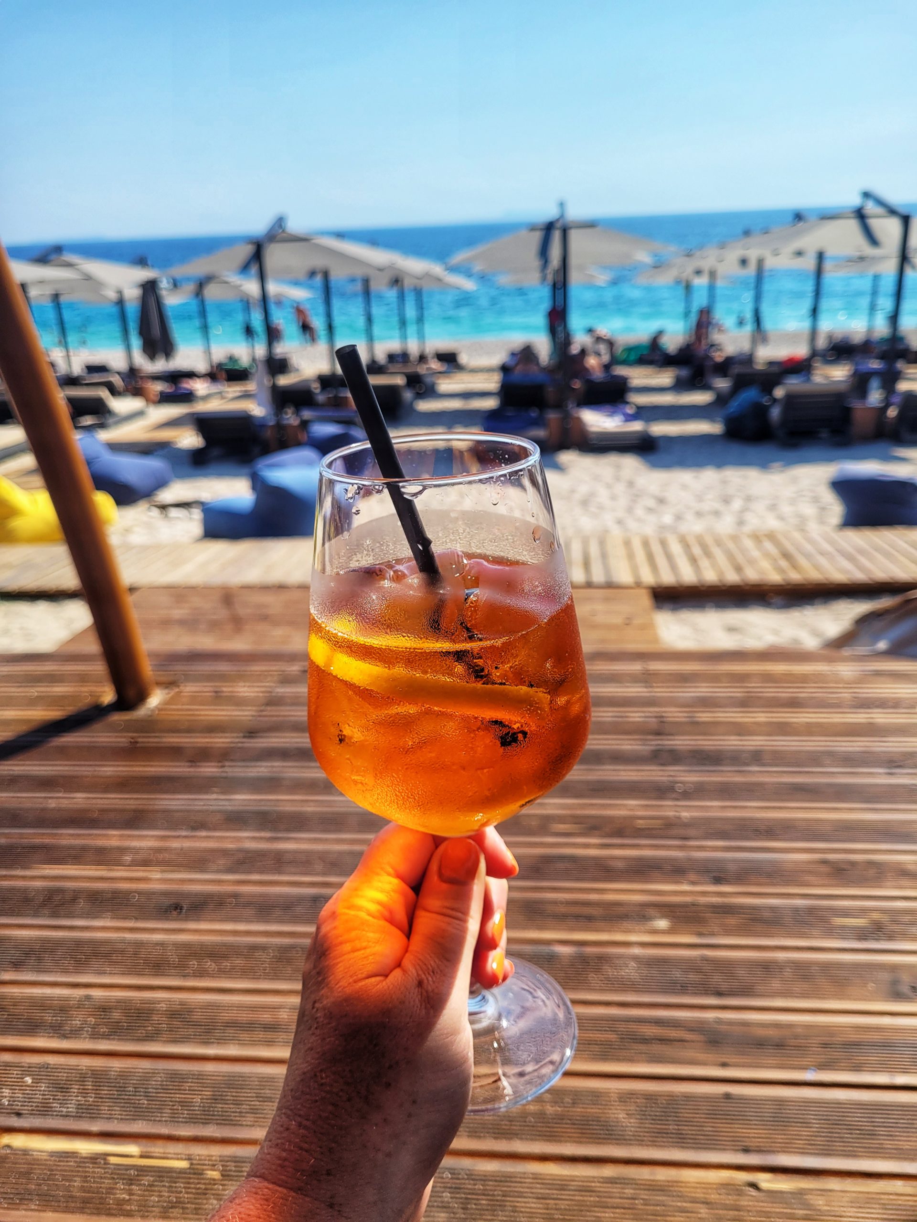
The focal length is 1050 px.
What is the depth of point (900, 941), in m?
0.383
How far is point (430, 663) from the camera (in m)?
0.322
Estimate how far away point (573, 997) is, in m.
0.373
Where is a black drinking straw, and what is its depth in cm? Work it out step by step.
Position in the image: (387, 456)
Edges: (345, 346), (435, 581)
Span in pixels = √((435 − 345)² + (581 − 346)²) = 252 px
Physical span ≈ 7.8 cm
Distance = focal length × physical span ÷ span in pixels = 1050 × 7.8 ÷ 252 = 32.5 cm
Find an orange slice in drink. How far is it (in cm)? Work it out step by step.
Position in the image: (429, 687)
Edges: (309, 658), (547, 711)
Span in pixels = √((547 − 309)² + (711 − 658)²) = 244 px
Physical span ≈ 7.5 cm
Distance = focal length × physical span ÷ span in pixels = 1050 × 7.5 ÷ 244 = 32.3 cm
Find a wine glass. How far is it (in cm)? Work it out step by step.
Position in the image: (450, 682)
Edges: (416, 437), (518, 1102)
Span in pixels = √((518 − 416)² + (1102 − 437)²) = 673 px
Physical span ≈ 21.3 cm
Distance = focal length × physical span ÷ span in pixels = 1050 × 21.3 ÷ 673 = 33.2 cm
